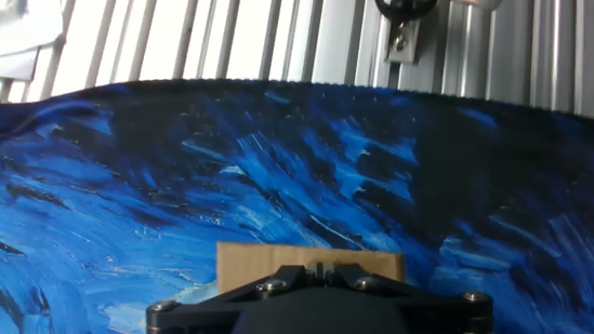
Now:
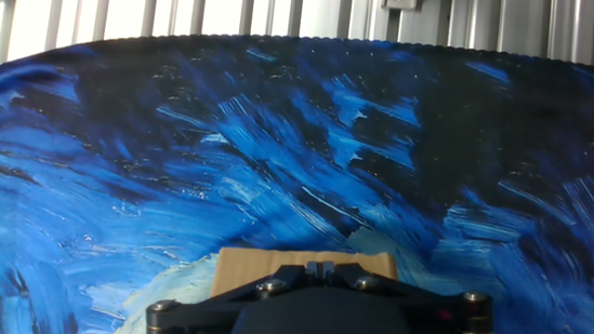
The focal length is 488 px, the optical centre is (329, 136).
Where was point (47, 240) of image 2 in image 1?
[71, 261]
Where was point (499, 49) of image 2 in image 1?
[487, 97]
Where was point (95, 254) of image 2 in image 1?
[116, 275]
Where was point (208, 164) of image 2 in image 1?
[225, 193]
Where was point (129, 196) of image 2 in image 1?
[151, 221]
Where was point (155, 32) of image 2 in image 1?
[185, 76]
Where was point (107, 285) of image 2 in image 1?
[125, 305]
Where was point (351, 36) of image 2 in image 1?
[356, 83]
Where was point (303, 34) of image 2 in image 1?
[315, 80]
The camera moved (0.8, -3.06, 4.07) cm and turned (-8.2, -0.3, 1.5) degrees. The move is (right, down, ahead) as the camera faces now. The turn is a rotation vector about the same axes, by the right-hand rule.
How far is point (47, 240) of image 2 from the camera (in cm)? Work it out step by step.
In image 1: (71, 261)
Lens distortion: small
Without the rotation = (71, 261) rotated by (8.2, 0.3, -1.5) degrees = (83, 195)
Shift in y = 195 - 240 = -45 px
Pixels from centre = 195 - 136 = 59 px
Depth = (focal length * move down - pixels from centre * move ahead) / shift = (488 * (-3.06) - 59 * 4.07) / (-45) = (-1493.28 - 240.13) / (-45) = -1733.41 / (-45) = 38.5 cm
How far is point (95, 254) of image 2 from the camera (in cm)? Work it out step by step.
In image 1: (116, 275)
Lens distortion: small
Without the rotation = (116, 275) rotated by (8.2, 0.3, -1.5) degrees = (128, 207)
Shift in y = 207 - 254 = -47 px
Pixels from centre = 207 - 136 = 71 px
Depth = (focal length * move down - pixels from centre * move ahead) / shift = (488 * (-3.06) - 71 * 4.07) / (-47) = (-1493.28 - 288.97) / (-47) = -1782.25 / (-47) = 37.9 cm
